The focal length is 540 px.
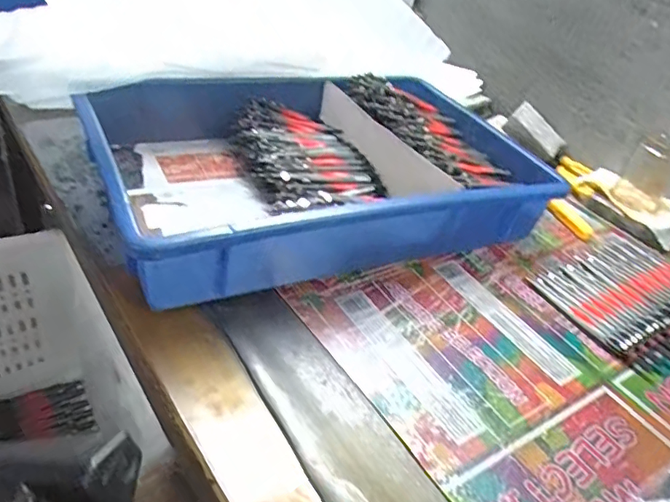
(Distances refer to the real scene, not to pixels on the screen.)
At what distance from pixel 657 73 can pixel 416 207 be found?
39.3 centimetres

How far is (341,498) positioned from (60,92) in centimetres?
43.2

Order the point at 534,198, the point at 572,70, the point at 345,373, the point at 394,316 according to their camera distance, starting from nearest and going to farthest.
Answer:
the point at 345,373, the point at 394,316, the point at 534,198, the point at 572,70

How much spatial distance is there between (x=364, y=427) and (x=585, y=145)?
0.553 metres

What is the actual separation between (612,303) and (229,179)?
39.0cm

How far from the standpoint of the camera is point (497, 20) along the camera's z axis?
30.93 inches

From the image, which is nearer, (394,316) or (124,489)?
(124,489)

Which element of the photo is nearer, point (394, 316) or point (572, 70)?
point (394, 316)

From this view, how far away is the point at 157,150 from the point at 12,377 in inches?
15.35

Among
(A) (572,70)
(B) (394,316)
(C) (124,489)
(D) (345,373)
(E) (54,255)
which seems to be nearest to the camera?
(C) (124,489)

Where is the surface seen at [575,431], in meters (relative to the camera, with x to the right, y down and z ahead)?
(0.172, 0.129, 0.387)

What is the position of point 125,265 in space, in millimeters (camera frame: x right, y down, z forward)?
(-162, 11, 420)

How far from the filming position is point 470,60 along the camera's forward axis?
0.827 metres

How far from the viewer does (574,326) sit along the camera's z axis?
0.480 m

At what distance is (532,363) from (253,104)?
39.5cm

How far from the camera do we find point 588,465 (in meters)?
0.367

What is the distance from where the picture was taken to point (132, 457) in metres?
0.217

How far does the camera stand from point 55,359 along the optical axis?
73.0 centimetres

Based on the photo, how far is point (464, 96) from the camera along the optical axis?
2.552ft

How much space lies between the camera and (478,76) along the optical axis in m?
0.817

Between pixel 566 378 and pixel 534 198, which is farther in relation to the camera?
pixel 534 198

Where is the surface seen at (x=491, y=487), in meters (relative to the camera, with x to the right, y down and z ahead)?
(0.098, 0.149, 0.340)

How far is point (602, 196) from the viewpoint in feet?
2.163
